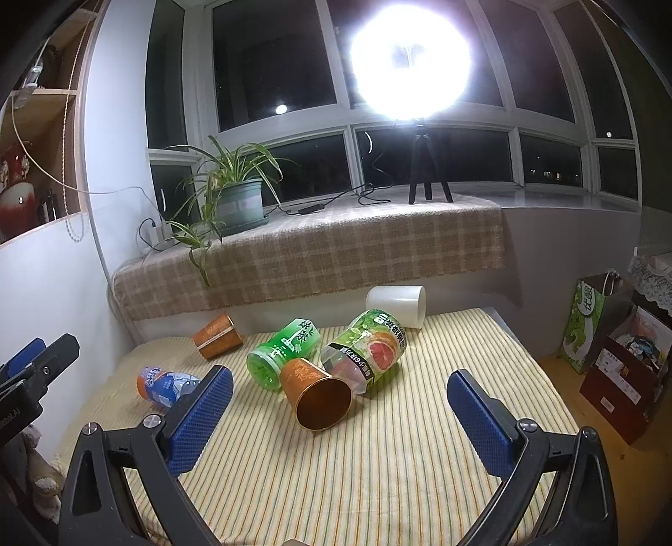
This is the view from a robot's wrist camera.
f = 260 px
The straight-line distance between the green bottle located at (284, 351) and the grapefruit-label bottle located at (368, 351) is 12 cm.
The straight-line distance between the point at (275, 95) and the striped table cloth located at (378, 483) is 138 cm.
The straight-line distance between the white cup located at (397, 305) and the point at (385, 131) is 98 cm.
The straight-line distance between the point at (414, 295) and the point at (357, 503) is 32 cm.
